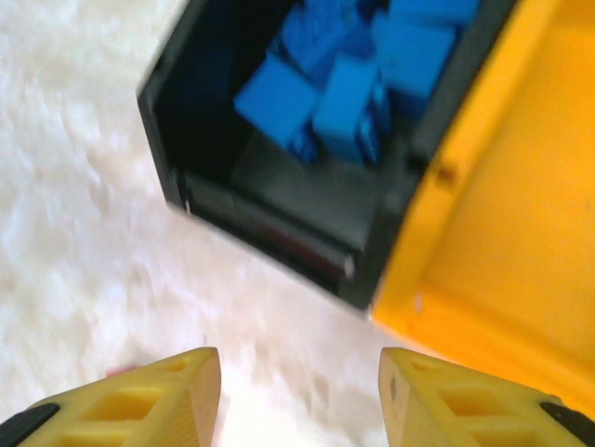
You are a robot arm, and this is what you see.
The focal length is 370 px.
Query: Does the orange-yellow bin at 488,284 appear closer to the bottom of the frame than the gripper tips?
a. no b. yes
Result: a
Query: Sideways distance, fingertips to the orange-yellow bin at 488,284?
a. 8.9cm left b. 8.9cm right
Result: b
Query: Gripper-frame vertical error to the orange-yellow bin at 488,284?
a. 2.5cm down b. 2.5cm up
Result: a
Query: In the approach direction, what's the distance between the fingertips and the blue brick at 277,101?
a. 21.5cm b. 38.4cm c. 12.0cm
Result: c
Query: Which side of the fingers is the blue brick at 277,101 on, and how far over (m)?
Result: 0.010m left
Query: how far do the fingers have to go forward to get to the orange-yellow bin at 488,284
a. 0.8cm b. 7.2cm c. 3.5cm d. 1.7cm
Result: b
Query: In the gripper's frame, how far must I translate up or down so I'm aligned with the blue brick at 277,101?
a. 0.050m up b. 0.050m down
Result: a
